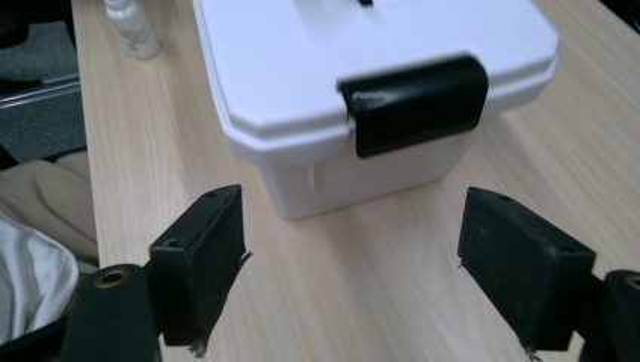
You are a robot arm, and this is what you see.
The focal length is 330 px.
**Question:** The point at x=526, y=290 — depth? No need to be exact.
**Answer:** Approx. 7 centimeters.

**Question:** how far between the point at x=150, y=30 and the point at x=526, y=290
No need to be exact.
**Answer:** Approx. 38 centimeters.

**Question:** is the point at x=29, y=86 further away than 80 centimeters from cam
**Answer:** Yes.

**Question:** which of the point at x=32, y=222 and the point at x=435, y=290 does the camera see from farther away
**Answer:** The point at x=32, y=222.

